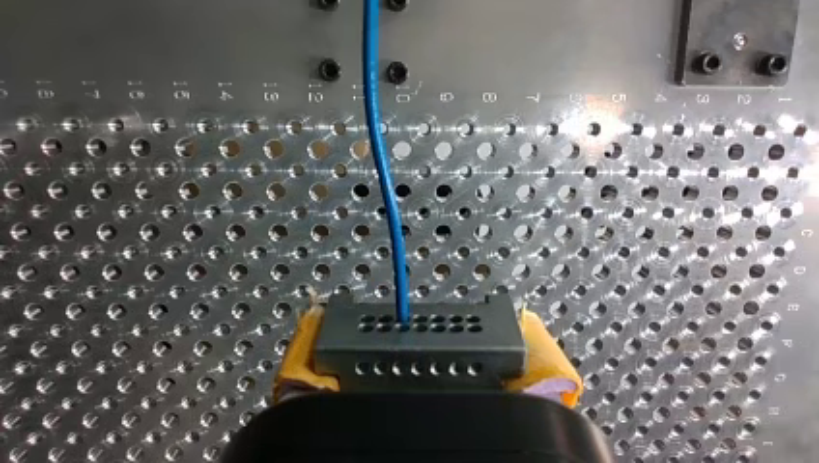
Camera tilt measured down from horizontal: 77°
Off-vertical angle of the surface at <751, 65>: 87°
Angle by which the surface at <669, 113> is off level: 0°
